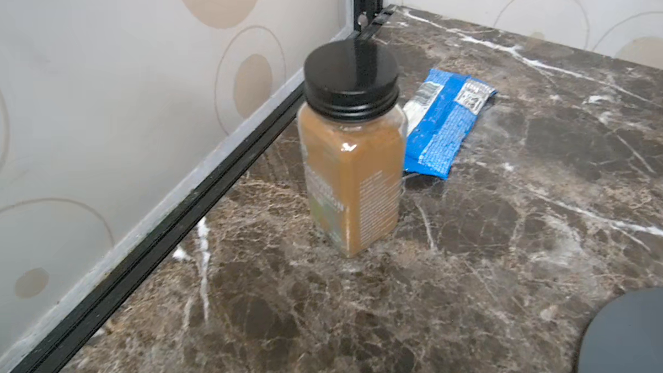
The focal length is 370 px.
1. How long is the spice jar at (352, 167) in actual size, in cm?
10.6
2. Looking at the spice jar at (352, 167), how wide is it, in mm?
52
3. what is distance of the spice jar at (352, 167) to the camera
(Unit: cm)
17.1
